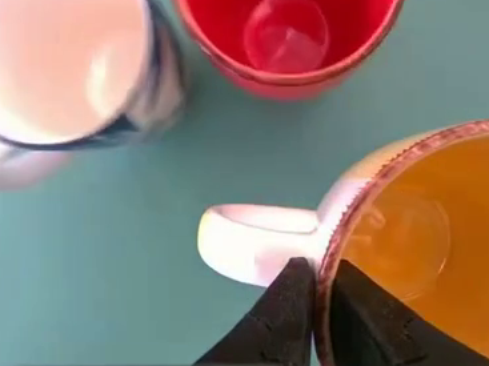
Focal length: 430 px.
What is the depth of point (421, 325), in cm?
7.0
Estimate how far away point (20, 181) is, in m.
0.198
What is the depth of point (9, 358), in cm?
27.6
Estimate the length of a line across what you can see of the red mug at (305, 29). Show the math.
Physical size ≈ 7.2 cm
Edges: (188, 29), (391, 29)
Apparent size = 391 - 188 = 203 px
